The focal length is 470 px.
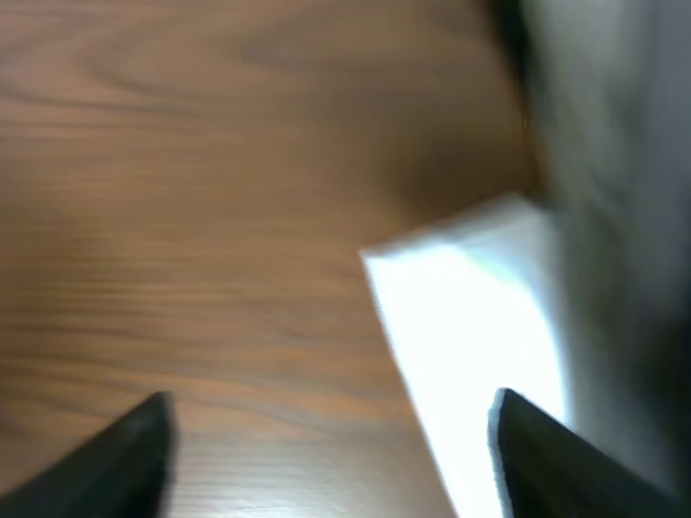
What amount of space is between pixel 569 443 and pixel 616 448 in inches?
7.20

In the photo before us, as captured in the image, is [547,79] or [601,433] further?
[547,79]

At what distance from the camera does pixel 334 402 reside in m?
0.265

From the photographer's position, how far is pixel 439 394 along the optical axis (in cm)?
25.9

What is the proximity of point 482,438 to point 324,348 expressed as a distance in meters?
0.098

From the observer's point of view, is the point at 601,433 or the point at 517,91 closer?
the point at 601,433

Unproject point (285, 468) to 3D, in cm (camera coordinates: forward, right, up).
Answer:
(26.0, -3.4, -11.7)

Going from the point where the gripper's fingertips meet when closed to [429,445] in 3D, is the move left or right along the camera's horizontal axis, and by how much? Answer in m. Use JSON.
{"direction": "right", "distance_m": 0.049}

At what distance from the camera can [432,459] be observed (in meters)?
0.256

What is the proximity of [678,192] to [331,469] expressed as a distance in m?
0.232

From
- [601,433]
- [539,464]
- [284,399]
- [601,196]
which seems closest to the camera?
[539,464]

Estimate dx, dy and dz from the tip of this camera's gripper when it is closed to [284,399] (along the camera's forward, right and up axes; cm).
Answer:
(17.2, -3.2, -4.6)

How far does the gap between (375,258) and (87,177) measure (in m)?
0.195

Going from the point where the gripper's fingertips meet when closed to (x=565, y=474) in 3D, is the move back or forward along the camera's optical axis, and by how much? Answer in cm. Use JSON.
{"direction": "back", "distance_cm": 2.5}

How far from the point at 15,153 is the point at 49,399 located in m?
0.166

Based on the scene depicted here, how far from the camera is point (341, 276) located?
0.911ft

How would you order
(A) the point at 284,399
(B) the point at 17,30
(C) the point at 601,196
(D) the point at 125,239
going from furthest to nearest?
(B) the point at 17,30 > (D) the point at 125,239 > (A) the point at 284,399 > (C) the point at 601,196

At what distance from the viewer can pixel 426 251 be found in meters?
0.273

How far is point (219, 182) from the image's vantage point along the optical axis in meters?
0.293

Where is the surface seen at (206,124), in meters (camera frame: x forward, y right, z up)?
(0.301, -0.091, 0.088)

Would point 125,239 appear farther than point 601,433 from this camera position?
Yes

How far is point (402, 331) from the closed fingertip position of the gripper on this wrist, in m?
0.175

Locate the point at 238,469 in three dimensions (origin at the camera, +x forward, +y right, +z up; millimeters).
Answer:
(261, -61, -119)

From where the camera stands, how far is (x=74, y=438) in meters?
0.269

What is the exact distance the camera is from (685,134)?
24.2 centimetres

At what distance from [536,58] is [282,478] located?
282 millimetres

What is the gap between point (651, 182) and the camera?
0.240m
